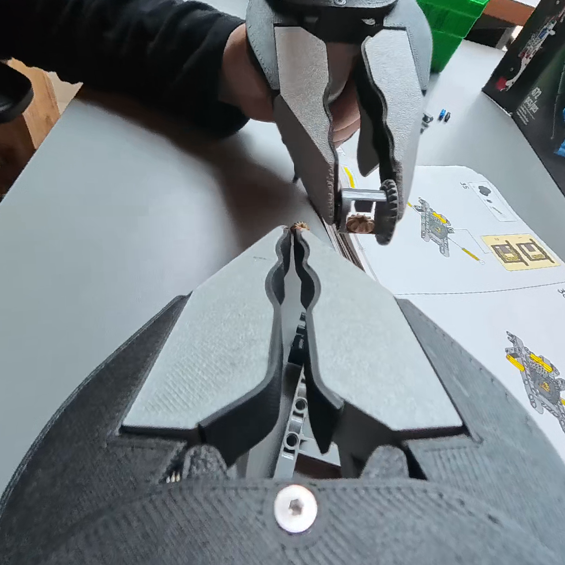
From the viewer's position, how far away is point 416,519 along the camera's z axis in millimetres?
50

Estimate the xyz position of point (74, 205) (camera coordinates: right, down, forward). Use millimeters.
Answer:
(-131, -49, 228)

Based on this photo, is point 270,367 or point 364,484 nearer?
point 364,484

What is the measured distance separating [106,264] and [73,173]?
0.084m

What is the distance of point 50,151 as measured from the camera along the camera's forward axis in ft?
0.822

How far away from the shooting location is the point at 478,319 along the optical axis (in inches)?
9.23

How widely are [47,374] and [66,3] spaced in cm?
27.2

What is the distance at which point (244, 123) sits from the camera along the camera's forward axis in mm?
306

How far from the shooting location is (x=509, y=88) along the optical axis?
46.7 centimetres

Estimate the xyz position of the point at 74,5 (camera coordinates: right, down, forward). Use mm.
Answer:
(-154, -207, 259)

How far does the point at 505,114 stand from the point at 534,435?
1.816 feet

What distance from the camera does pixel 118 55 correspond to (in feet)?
0.892

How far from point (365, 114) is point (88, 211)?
179 millimetres

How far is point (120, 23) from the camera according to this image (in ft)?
0.859

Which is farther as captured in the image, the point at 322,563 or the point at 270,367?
the point at 270,367

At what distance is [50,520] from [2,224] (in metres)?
0.212

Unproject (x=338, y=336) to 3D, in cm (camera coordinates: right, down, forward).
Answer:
(1.4, 1.2, 8.4)

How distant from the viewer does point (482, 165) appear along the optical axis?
372 mm

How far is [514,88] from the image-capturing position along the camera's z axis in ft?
1.513

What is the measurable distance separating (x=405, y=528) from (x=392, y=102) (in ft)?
0.549
